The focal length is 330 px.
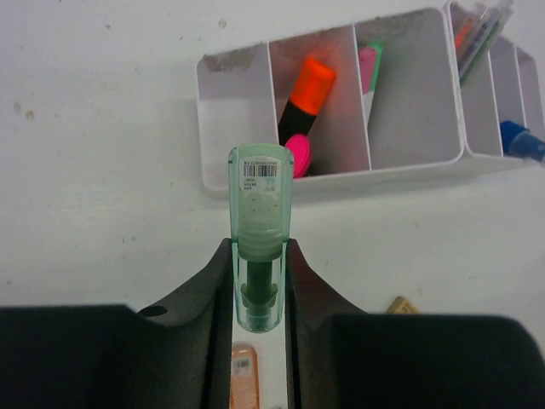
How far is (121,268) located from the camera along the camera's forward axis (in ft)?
0.885

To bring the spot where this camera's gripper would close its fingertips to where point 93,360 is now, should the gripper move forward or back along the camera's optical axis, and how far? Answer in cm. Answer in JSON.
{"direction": "back", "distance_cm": 11.4}

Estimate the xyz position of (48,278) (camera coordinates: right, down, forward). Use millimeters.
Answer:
(-180, 56, 258)

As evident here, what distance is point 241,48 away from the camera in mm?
217

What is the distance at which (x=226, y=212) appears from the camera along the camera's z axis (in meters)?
0.291

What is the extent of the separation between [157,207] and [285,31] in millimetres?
203

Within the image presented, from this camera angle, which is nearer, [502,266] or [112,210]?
[112,210]

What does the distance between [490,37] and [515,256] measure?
0.243 meters

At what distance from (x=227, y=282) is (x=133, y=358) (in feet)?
0.197

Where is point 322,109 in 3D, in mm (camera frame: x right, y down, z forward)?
(33, -73, 248)

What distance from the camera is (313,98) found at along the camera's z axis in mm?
237

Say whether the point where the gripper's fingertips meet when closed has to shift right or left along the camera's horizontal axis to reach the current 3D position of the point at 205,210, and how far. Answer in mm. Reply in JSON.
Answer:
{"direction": "left", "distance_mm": 54}

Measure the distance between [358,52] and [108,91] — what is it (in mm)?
204

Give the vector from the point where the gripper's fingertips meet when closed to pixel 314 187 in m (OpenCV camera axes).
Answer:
(0.037, -0.039, 0.110)

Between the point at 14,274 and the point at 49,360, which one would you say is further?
the point at 14,274

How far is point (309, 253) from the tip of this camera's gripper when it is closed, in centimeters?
16.1

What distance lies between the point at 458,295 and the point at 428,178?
12.3cm

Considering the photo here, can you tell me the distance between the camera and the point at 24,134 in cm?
26.2

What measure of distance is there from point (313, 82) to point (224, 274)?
175 millimetres

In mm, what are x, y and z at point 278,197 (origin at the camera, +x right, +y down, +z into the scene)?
(0, -4, 136)

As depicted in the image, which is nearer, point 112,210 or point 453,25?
point 453,25

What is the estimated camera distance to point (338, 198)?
1.029 ft

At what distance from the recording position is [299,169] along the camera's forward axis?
0.663ft

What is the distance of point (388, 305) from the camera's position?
12.48 inches

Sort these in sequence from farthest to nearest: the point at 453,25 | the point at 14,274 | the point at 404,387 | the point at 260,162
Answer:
the point at 14,274
the point at 453,25
the point at 260,162
the point at 404,387

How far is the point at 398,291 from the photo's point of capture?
0.320 m

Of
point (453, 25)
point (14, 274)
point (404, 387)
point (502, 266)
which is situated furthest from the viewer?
point (502, 266)
